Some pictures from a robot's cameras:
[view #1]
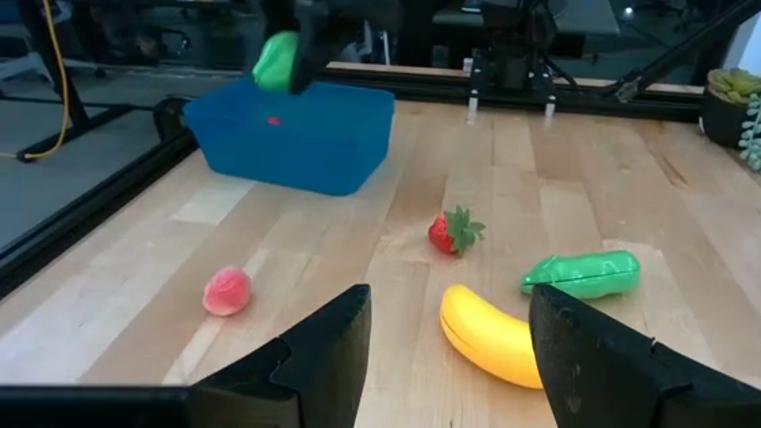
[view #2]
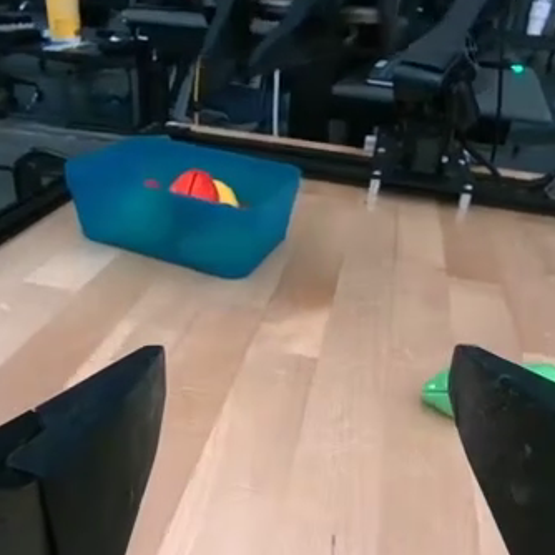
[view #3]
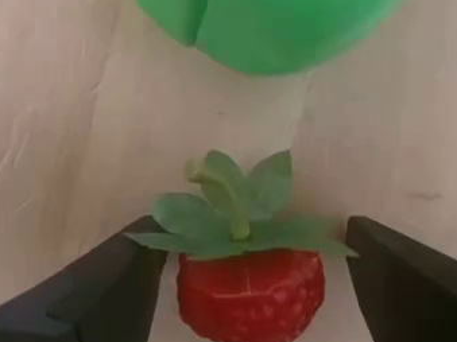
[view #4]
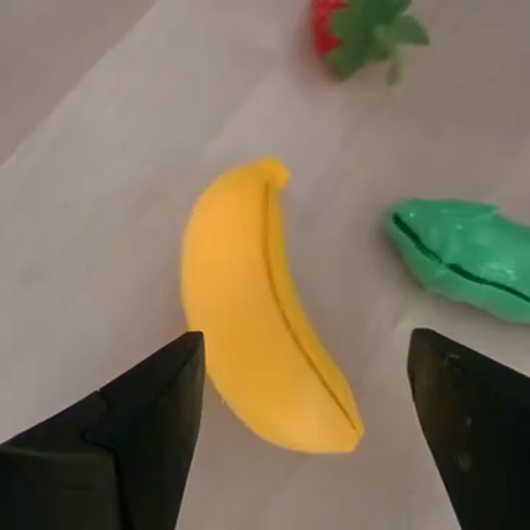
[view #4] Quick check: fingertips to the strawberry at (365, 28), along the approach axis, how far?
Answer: 3 inches.
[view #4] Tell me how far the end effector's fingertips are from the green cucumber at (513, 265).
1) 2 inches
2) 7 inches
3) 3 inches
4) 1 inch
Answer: 3)
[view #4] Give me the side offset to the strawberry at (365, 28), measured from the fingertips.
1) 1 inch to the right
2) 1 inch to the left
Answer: 1)
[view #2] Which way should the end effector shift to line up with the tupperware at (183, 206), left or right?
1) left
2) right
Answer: 1)
